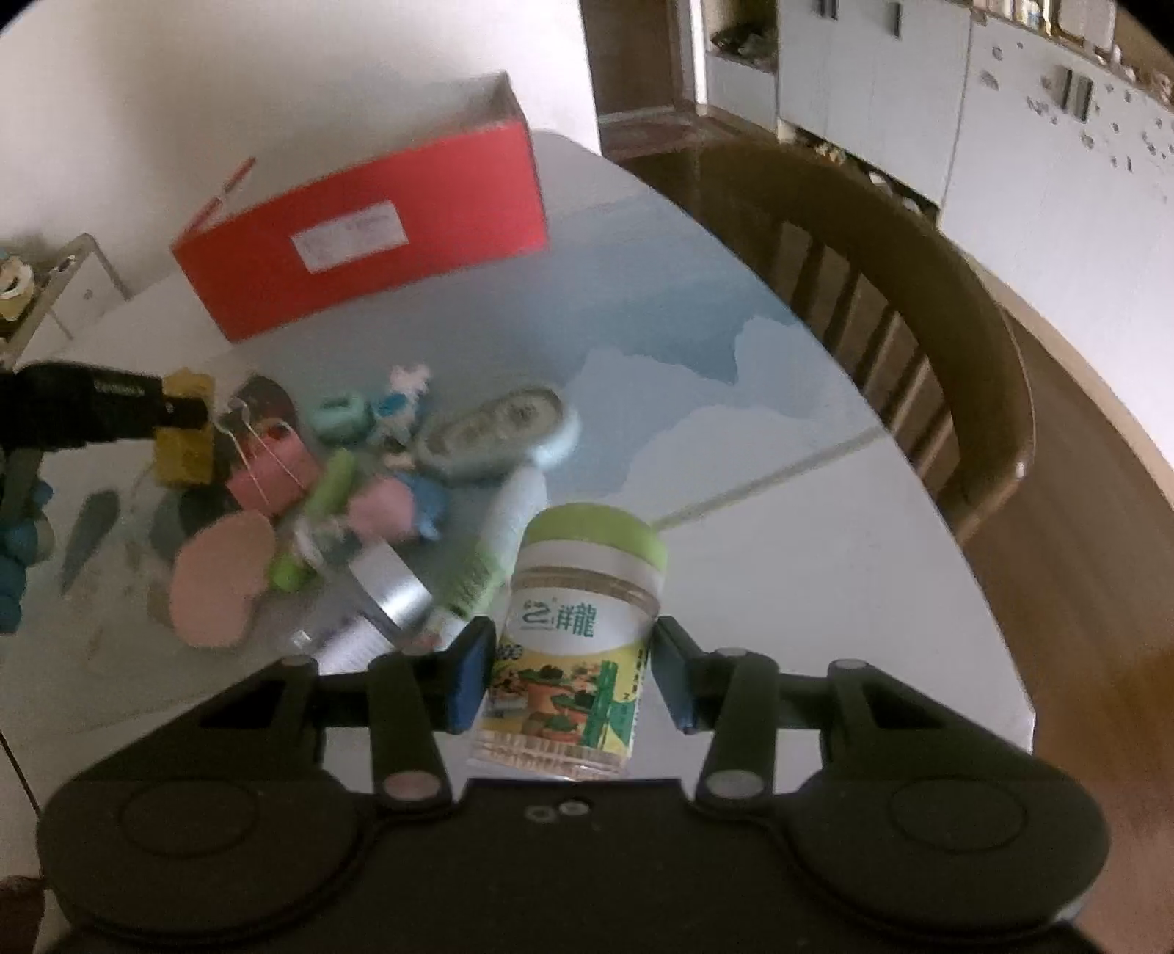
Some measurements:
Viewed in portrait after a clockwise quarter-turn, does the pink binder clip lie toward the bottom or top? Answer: top
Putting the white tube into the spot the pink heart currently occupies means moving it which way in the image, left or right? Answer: left
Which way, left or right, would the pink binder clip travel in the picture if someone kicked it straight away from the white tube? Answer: left
